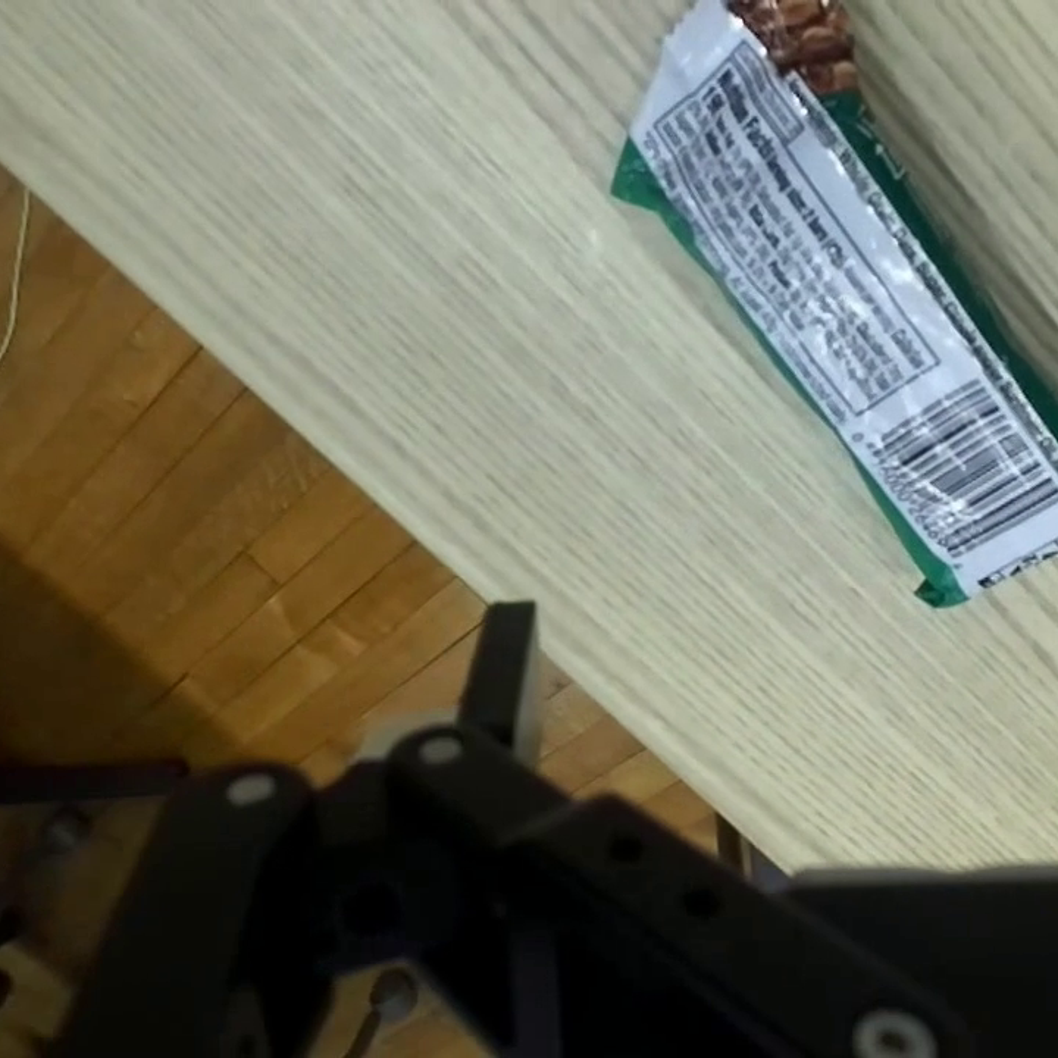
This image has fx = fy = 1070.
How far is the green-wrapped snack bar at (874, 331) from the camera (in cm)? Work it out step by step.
Real size ≈ 12.3 cm
Endpoints: (657, 63), (1056, 555)
Size in the image = √((1056 - 657)² + (555 - 63)²) = 633 px
Depth = focal length × real size / size in the image = 1070 × 12.3 / 633 = 20.8 cm
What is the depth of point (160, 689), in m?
1.352
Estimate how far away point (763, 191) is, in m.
0.193
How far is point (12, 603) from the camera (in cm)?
133.0
